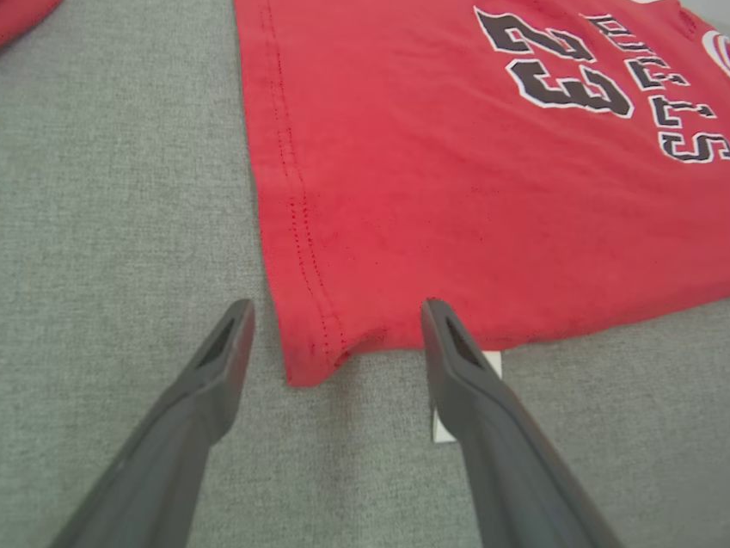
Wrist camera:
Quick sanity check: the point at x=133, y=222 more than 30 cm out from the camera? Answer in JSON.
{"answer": false}

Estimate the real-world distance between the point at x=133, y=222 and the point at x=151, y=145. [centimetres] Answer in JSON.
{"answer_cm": 3.3}

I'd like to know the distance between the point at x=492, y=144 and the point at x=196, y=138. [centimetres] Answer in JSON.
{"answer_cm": 12.8}

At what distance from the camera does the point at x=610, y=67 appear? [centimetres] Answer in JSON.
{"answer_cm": 26.3}

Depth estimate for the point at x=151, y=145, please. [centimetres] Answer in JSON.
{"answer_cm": 14.7}

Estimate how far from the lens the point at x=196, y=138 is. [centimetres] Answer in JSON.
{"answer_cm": 15.3}

